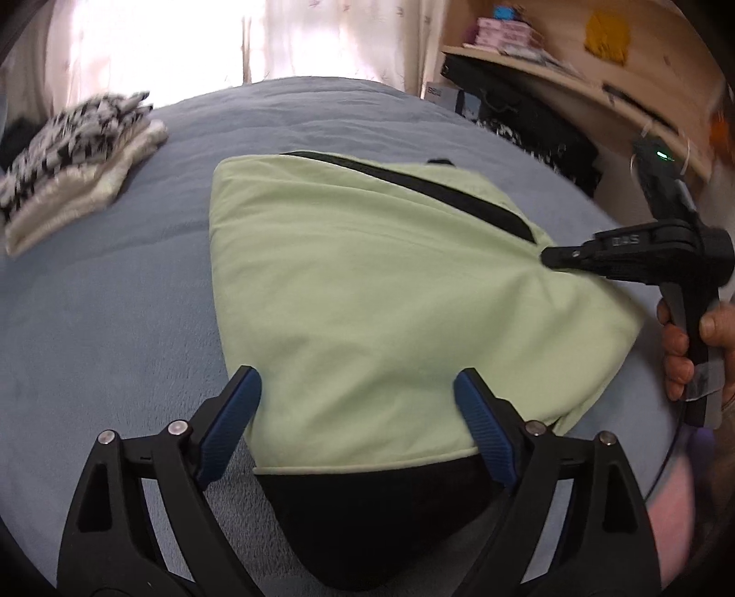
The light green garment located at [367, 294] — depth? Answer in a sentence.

I'd say 14.1 cm.

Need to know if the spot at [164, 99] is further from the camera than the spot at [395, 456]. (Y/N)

Y

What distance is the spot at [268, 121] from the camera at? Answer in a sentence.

I'd say 50.0 cm.

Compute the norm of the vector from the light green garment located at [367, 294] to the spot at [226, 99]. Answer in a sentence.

The distance is about 89.8 cm.

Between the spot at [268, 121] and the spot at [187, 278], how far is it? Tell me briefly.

About 46.2 cm.

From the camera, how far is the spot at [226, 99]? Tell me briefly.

65.9 cm or so.

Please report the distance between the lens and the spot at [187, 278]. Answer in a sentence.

That's 20.5 cm.

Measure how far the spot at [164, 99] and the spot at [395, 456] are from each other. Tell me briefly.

Somewhere around 169.9 cm.

